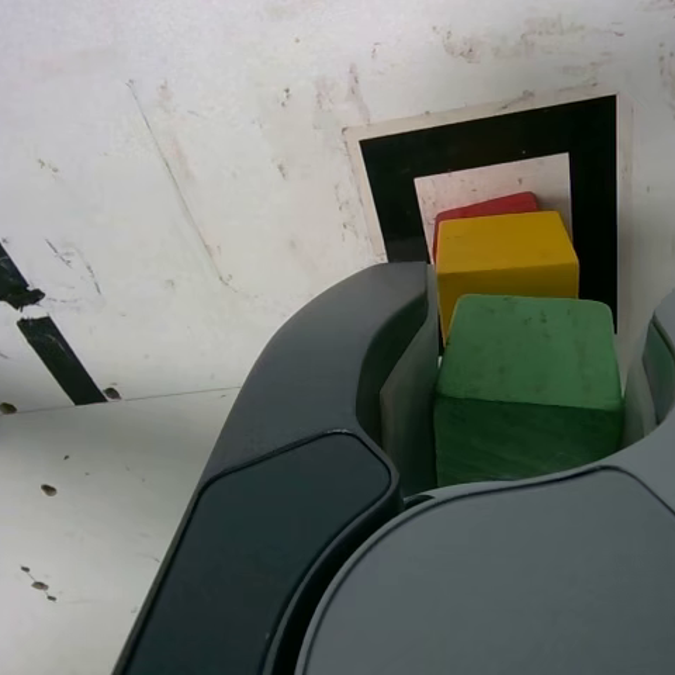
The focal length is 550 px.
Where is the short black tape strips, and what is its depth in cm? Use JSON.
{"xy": [30, 331], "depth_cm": 27.2}
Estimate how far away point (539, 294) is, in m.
0.162
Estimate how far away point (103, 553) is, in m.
0.377
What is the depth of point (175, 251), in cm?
24.4
